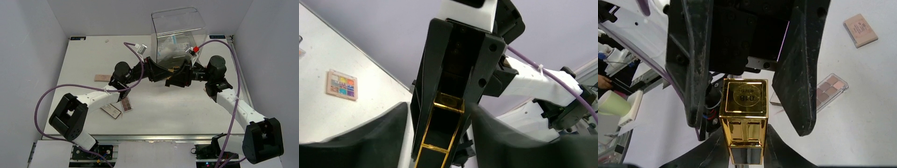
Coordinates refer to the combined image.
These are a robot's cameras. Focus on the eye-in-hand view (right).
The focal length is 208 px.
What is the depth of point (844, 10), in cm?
56.7
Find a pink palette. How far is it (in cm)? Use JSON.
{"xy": [860, 30], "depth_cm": 48.7}
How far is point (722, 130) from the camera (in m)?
0.124
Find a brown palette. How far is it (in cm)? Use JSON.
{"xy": [828, 90], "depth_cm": 44.8}
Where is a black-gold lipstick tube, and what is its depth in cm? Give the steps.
Position in the image: (743, 118)
Edge pixels: (720, 121), (767, 122)
Size in the image = √((767 − 720)² + (122 − 121)²) = 47 px
Real size ≈ 2.5 cm
Depth = focal length × real size / size in the image = 208 × 2.5 / 47 = 11.1 cm
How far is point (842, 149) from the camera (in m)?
0.369
